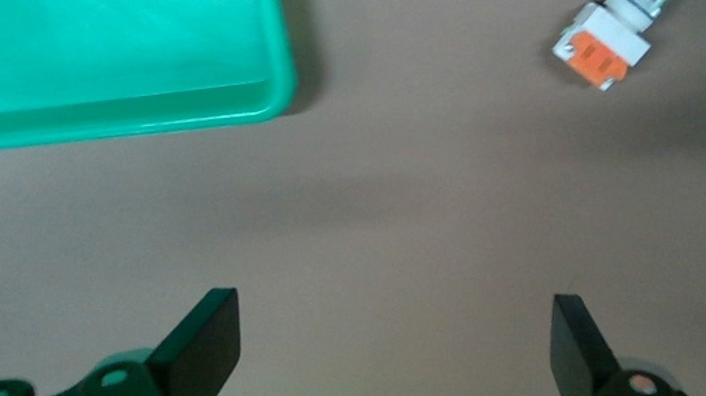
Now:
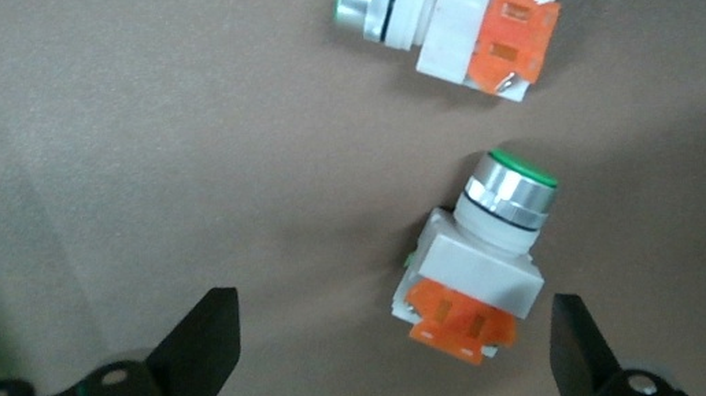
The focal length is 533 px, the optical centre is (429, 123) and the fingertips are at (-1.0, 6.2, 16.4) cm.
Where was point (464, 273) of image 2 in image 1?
[607, 32]
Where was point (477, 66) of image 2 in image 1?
out of view
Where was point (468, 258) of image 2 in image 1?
[611, 23]
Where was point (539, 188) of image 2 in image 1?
out of view
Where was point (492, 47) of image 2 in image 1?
out of view
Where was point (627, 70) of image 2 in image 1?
out of view
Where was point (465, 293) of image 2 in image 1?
[604, 44]
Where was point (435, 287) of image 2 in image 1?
[588, 37]
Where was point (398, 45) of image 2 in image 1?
out of view
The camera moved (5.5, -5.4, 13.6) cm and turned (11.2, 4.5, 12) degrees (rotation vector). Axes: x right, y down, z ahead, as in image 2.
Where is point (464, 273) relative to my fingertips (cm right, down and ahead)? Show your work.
Match in image 1: (607, 32)
Lens distortion: small
Without the rotation = (607, 32) rotated by (-11.2, -4.5, -12) degrees = (548, 108)
Shift in y = 108 − 273 = -165 px
Pixels from centre = 108 − 123 = -15 px
Depth = (focal length × move down − pixels from centre × move ahead) ÷ shift = (533 × (-5.4) − (-15) × 13.6) ÷ (-165) = (-2878.2 − (-204)) ÷ (-165) = -2674.2 ÷ (-165) = 16.2 cm
Right of the camera = (x − centre x) × depth ÷ focal length = (464 − 429) × 16.2 ÷ 533 = 1.1 cm
Down from the camera = (y − centre y) × depth ÷ focal length = (273 − 123) × 16.2 ÷ 533 = 4.6 cm
Offset = (right, down, depth) − fingertips = (1.1, 4.6, 16.2) − (-1.0, 6.2, 16.4) = (2.1, -1.6, -0.2) cm
If I closed now, would that point be between the fingertips? maybe
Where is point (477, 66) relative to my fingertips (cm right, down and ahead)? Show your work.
Match in image 1: out of view, so can't triangulate
Depth by eye ≈ 15.1 cm
Right of the camera = (x − centre x) × depth ÷ focal length = (477 − 429) × 15.1 ÷ 533 = 1.4 cm
Down from the camera = (y − centre y) × depth ÷ focal length = (66 − 123) × 15.1 ÷ 533 = -1.6 cm
Offset = (right, down, depth) − fingertips = (1.4, -1.6, 15.1) − (-1.0, 6.2, 16.4) = (2.4, -7.8, -1.3) cm
If I closed now, would that point be between the fingertips? no
